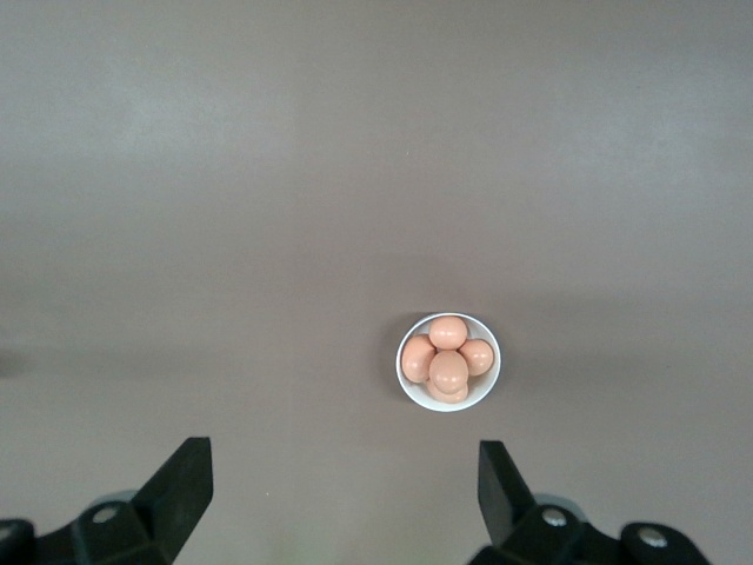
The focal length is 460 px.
Judging by eye, the bowl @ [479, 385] is 53.9cm from the camera.
In the pointing direction, the distance still to close between the jaws and the top egg @ [448, 332] is 33.5cm.
To be in line with the top egg @ [448, 332], the fingertips should slide 9.0cm to the right.
Centering the tool tip on the bowl calls for a sideways translation of 13.3cm to the right.
